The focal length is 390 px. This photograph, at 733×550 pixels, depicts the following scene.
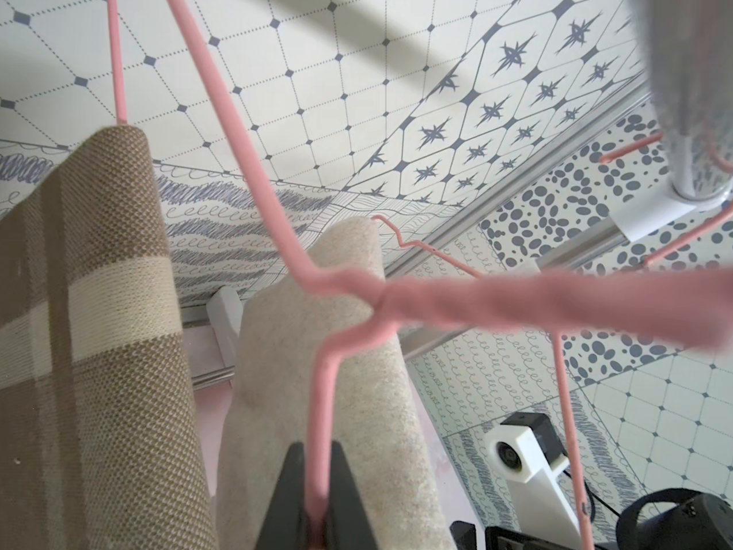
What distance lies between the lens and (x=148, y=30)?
20.9cm

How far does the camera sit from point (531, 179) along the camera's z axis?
737mm

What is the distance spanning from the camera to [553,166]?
722mm

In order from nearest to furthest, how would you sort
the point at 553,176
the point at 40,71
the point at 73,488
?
1. the point at 73,488
2. the point at 40,71
3. the point at 553,176

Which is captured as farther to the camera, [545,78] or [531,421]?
[545,78]

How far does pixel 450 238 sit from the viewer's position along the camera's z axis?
33.13 inches

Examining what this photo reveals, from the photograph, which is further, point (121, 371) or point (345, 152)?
point (345, 152)

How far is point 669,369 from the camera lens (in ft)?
2.157

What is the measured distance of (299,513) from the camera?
0.241ft

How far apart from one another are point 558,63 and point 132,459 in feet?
1.857

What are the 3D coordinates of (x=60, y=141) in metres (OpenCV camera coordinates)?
(-0.213, -0.086, 0.237)

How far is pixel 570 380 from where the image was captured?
73.8cm

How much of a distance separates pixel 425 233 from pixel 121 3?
2.265ft

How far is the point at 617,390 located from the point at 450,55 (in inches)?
23.11

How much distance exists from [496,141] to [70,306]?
58.3cm

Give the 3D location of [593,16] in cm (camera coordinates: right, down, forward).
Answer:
(24.4, -26.5, 44.0)

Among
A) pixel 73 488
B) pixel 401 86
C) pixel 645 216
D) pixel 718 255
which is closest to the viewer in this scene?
pixel 73 488

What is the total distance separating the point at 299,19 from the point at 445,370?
74.5cm

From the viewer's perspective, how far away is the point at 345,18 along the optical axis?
0.278 meters

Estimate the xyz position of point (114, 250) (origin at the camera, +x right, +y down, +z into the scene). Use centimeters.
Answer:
(-10.2, -0.9, 14.4)

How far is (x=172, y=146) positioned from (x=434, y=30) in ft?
0.802

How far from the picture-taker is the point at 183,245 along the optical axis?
16.17 inches

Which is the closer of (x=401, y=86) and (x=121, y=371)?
(x=121, y=371)
